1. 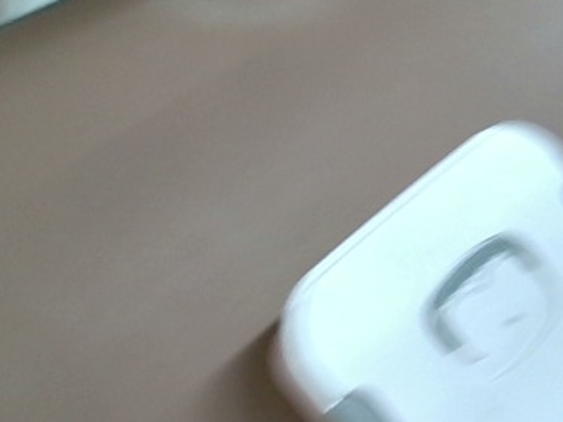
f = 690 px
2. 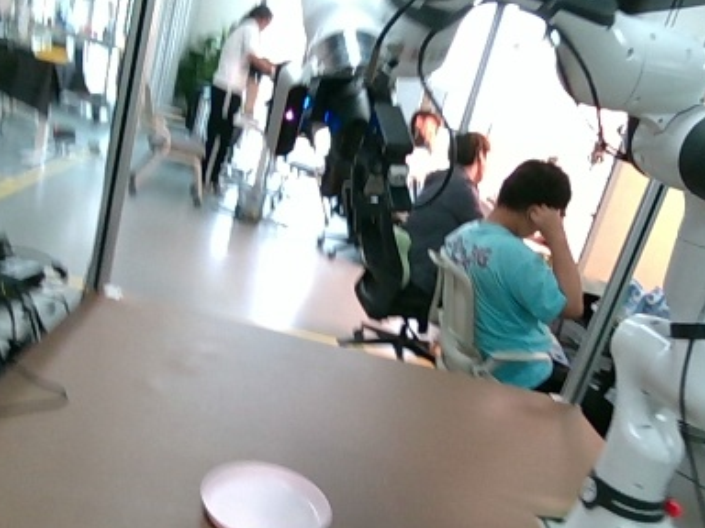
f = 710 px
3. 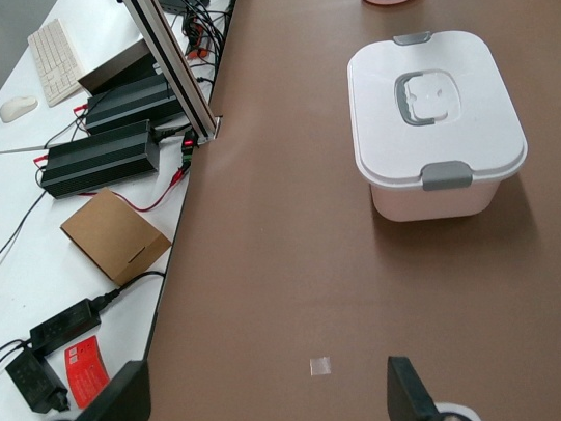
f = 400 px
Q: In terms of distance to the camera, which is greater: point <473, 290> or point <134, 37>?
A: point <134, 37>
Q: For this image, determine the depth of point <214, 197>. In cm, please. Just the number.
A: 81.4
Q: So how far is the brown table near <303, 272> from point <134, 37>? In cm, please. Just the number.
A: 98.1
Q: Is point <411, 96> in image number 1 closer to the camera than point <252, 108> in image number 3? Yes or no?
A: Yes
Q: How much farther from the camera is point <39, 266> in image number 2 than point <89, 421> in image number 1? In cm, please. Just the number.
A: 95.9
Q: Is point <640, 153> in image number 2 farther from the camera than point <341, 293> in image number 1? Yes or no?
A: Yes
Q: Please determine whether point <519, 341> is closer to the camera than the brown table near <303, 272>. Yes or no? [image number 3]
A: Yes
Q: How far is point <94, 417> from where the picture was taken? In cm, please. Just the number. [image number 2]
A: 114.1
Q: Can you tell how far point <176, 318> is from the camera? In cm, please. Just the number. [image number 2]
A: 162.2
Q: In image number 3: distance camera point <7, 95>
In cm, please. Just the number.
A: 122.9
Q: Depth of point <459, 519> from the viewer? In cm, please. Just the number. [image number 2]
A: 112.0
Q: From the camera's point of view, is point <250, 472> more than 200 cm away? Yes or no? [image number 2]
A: No
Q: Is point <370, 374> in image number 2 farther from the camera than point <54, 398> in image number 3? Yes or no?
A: Yes
